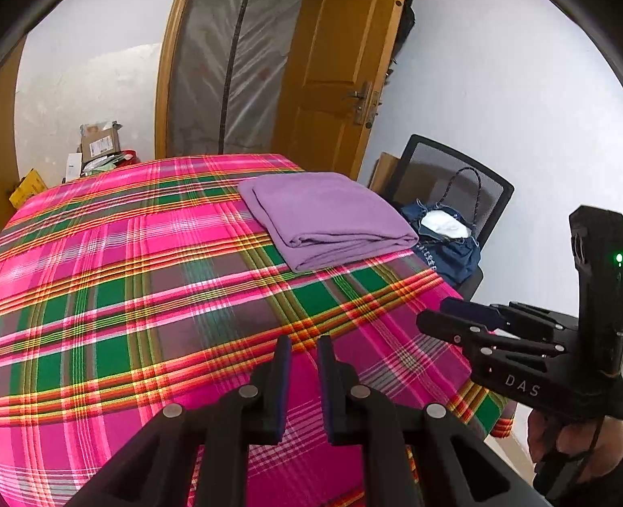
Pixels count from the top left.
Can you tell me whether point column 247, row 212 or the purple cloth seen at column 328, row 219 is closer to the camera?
purple cloth seen at column 328, row 219
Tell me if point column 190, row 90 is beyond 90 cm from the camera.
yes
